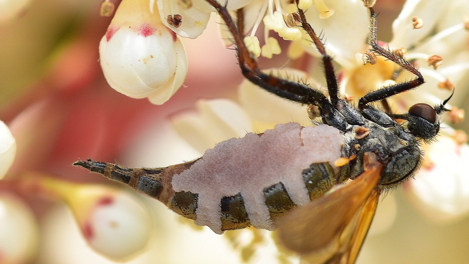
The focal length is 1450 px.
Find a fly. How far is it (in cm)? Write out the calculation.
Location: (299, 169)
Endpoints: (80, 166), (434, 136)
Size in pixels = √((434 - 80)² + (166 - 136)²) = 355 px
Real size ≈ 1.2 cm
Depth = focal length × real size / size in pixels = 1450 × 1.2 / 355 = 4.9 cm
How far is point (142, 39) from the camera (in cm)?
4.7
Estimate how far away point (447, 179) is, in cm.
5.3
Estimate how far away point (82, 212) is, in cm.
5.3
